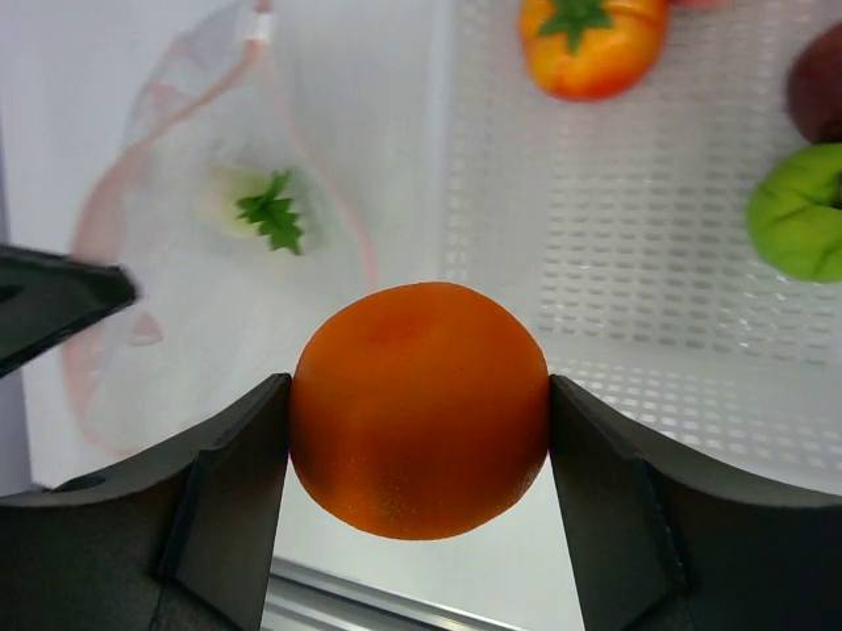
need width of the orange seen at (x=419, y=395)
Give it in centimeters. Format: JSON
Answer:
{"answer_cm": 6.4}
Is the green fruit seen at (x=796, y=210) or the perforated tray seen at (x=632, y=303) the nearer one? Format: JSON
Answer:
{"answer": "green fruit"}
